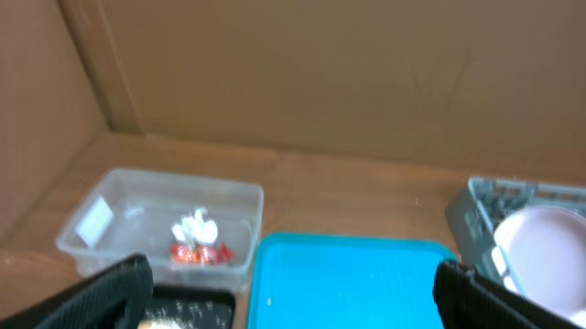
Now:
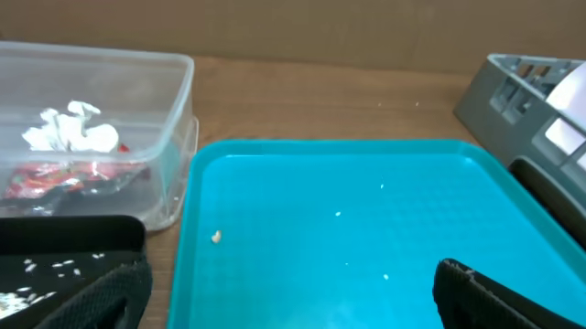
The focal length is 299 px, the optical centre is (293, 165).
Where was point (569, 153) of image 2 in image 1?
[499, 273]
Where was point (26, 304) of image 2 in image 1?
[180, 327]
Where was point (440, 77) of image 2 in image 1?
[445, 172]
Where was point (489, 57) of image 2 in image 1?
[469, 181]
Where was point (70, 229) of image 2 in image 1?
[199, 292]
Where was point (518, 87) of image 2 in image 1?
[480, 215]
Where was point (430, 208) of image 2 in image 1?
[401, 296]
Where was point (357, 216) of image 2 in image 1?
[352, 296]
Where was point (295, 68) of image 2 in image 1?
[330, 160]
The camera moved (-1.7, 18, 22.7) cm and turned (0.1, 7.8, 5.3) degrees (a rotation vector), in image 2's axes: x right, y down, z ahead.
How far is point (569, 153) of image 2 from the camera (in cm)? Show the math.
In image 1: (499, 273)
Lens distortion: small
With the camera's turn undone = (499, 273) rotated by (-0.1, -7.8, -5.3) degrees = (452, 249)
Shift in x = 452 - 569 = -117 px
Pixels from centre = 452 - 293 = 159 px
Depth = (focal length * move right - pixels from centre * move ahead) / shift = (299 * (-1.7) - 159 * 22.7) / (-117) = (-508.3 - 3609.3) / (-117) = -4117.6 / (-117) = 35.2 cm
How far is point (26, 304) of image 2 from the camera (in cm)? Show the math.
In image 1: (180, 327)
Lens distortion: small
With the camera's turn undone = (180, 327) rotated by (-0.1, -7.8, -5.3) degrees = (148, 350)
Shift in x = 148 - 26 = 122 px
Pixels from centre = 148 - 293 = -145 px
Depth = (focal length * move right - pixels from centre * move ahead) / shift = (299 * (-1.7) - (-145) * 22.7) / 122 = (-508.3 - (-3291.5)) / 122 = 2783.2 / 122 = 22.8 cm
